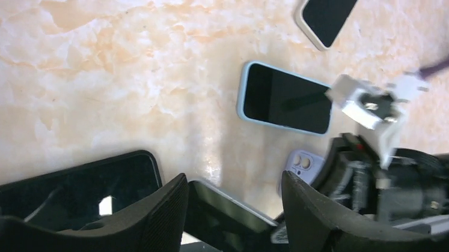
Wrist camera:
camera range to the black phone at [67, 189] (cm)	24.2
camera range to the dark phone at [229, 225] (cm)	26.9
camera range to the blue-cased phone at [287, 98] (cm)	34.6
camera range to the pale-cased phone at [326, 17] (cm)	36.8
the blue-cased phone at [287, 98] physical width (cm)	7.5
